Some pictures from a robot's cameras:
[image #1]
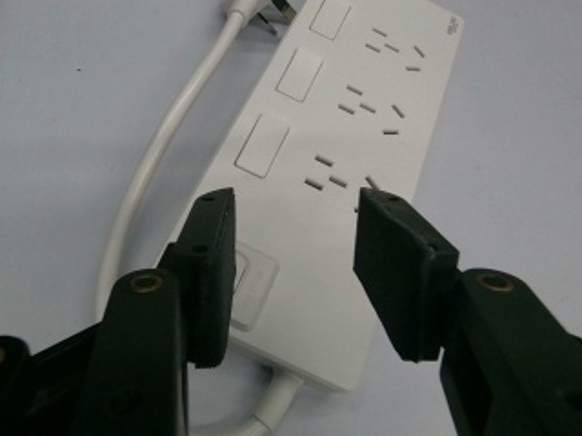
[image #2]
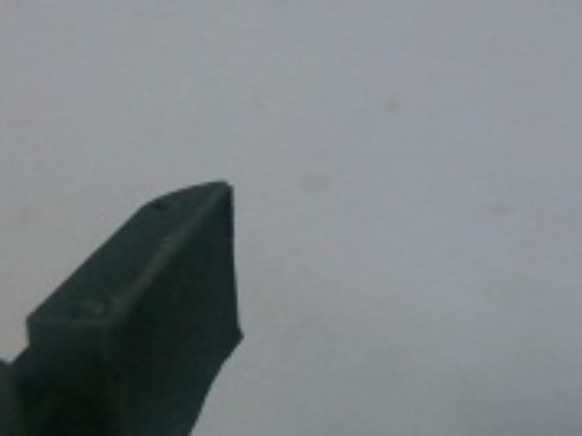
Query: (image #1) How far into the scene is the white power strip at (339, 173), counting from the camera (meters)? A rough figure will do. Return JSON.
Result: {"estimate_m": 0.17}
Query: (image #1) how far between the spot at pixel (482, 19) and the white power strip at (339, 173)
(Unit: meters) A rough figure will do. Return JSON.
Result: {"estimate_m": 0.18}
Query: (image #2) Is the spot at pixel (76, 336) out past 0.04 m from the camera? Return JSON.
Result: {"estimate": true}
